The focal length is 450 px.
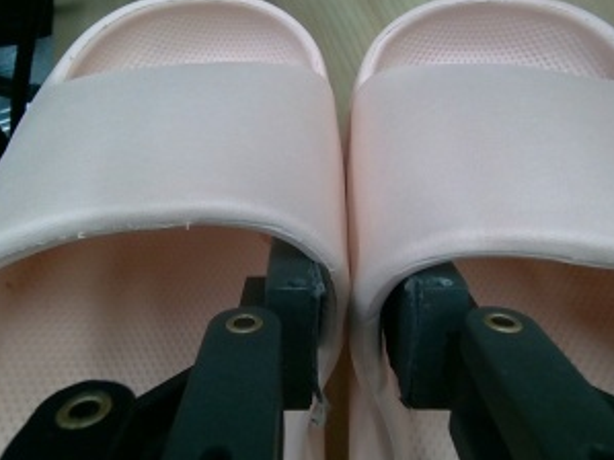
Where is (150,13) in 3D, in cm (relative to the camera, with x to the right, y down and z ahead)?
(-5.8, -8.0, 16.5)

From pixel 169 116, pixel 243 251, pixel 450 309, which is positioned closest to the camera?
pixel 450 309

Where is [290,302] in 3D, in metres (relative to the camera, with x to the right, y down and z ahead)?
(-0.003, 0.012, 0.075)

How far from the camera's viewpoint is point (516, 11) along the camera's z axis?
13.9cm

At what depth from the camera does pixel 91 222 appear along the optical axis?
0.254 ft

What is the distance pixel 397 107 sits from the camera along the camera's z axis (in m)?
0.104

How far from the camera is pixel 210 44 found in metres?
0.172

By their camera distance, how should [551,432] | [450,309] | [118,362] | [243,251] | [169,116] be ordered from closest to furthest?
[551,432]
[450,309]
[169,116]
[118,362]
[243,251]

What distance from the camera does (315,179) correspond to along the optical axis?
96 millimetres

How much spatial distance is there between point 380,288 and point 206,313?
80 mm

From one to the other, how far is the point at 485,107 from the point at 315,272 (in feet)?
0.171

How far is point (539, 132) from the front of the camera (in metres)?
0.088

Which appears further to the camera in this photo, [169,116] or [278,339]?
[169,116]

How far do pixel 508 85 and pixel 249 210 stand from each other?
65 millimetres

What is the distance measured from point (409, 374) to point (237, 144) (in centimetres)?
5.5

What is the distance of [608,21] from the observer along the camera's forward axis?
0.744 feet

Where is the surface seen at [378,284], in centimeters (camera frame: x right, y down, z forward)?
(1.3, 1.0, 8.2)

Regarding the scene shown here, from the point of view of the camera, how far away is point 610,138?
87mm

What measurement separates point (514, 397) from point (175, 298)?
0.389 feet

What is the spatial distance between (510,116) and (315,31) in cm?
19.4

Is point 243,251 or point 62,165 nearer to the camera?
point 62,165

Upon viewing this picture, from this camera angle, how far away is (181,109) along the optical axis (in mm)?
95
